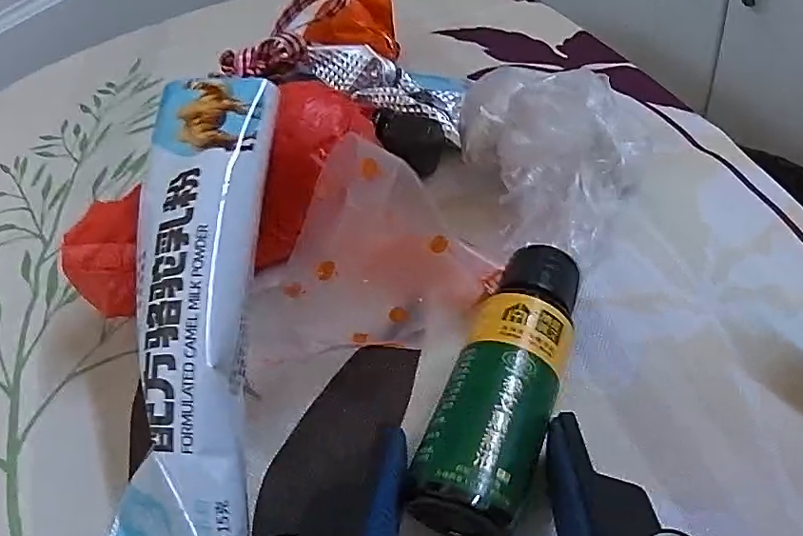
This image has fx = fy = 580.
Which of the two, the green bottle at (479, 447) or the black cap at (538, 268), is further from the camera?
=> the black cap
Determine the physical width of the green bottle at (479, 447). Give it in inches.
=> approximately 0.9 inches
